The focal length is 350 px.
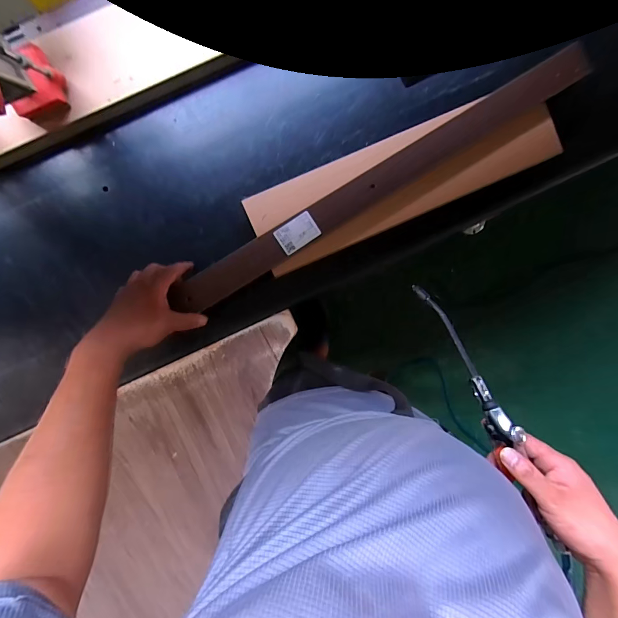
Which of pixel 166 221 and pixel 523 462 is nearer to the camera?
pixel 523 462

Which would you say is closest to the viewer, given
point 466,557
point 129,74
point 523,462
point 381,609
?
point 381,609

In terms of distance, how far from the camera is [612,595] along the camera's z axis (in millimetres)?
319

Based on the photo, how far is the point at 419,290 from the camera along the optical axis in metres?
0.445

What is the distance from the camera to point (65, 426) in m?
0.338

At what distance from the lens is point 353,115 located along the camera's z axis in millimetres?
557

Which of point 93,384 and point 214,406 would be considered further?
point 214,406

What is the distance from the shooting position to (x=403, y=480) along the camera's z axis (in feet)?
0.946

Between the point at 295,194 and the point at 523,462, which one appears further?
the point at 295,194

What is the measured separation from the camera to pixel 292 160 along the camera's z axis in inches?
21.77

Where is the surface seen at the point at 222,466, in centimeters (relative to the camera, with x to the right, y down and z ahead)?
(-14.5, 26.2, 58.2)

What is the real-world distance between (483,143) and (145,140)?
0.522m

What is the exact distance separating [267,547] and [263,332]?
0.349 m

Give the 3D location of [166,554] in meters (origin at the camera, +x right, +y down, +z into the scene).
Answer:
(-0.237, 0.411, 0.585)

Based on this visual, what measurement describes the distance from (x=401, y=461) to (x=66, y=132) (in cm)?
63.9

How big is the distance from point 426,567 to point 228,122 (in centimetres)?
60.1

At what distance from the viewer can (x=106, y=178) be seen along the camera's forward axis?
21.64 inches

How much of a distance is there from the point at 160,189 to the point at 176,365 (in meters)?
0.283

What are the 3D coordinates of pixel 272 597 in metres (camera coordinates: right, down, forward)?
(-0.020, 0.156, 0.188)

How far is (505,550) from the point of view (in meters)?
0.255

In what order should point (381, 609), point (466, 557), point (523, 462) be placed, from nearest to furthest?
point (381, 609), point (466, 557), point (523, 462)

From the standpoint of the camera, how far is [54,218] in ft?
1.799

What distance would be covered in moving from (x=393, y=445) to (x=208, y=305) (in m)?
0.333
